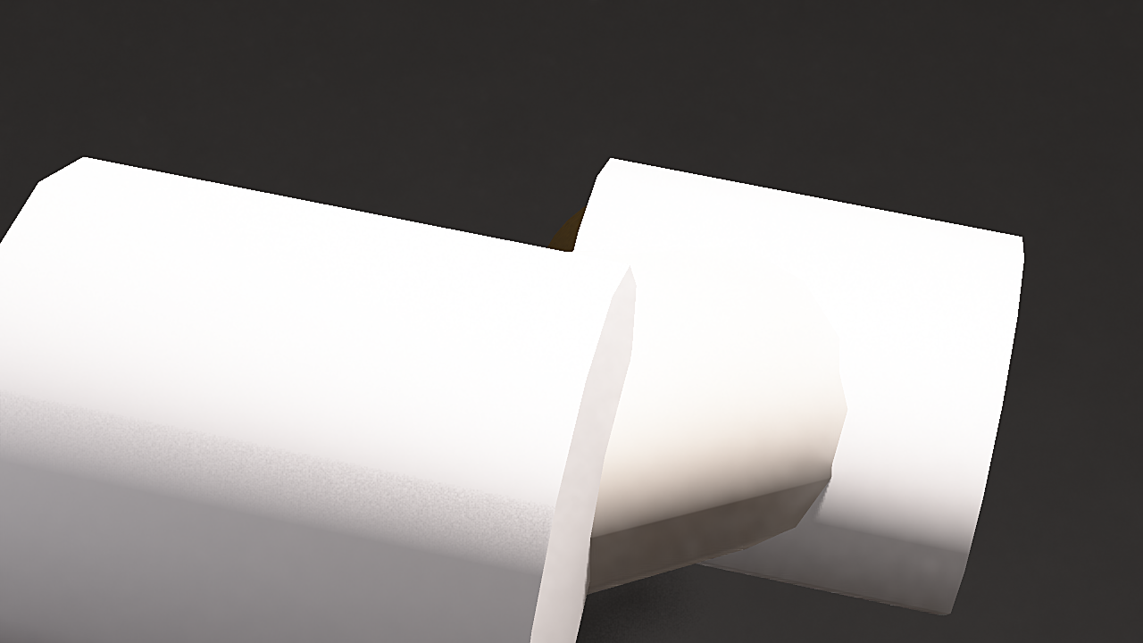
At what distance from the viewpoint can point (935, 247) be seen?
0.62 meters

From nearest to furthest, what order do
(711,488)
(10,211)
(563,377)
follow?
1. (563,377)
2. (711,488)
3. (10,211)

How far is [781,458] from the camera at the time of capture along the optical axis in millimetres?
576

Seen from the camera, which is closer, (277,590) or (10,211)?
(277,590)

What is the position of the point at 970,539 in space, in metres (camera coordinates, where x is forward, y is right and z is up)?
(0.605, 0.105, -0.058)

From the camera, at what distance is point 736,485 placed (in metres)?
0.56

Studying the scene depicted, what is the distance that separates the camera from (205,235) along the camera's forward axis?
0.46m

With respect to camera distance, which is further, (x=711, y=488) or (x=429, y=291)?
(x=711, y=488)

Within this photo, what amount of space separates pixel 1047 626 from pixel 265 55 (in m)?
0.66

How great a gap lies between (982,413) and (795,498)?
0.05m

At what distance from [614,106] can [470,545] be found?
1127 millimetres

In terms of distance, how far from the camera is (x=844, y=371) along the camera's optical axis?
600 mm

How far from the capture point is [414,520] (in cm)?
42.7

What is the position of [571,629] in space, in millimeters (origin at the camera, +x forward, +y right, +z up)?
(505, 0, -68)

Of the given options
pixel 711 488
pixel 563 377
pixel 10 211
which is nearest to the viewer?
pixel 563 377

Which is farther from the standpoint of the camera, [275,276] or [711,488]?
[711,488]

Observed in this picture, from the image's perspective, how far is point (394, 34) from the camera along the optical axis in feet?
5.18

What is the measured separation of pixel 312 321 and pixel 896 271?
0.22 metres

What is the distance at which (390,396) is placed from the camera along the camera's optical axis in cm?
43.2

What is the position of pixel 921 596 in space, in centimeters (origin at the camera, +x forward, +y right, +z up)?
(62.6, 9.6, -7.5)

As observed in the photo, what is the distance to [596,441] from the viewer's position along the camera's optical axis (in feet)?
1.57

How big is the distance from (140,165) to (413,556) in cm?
106.8

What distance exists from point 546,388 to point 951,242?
0.23 meters
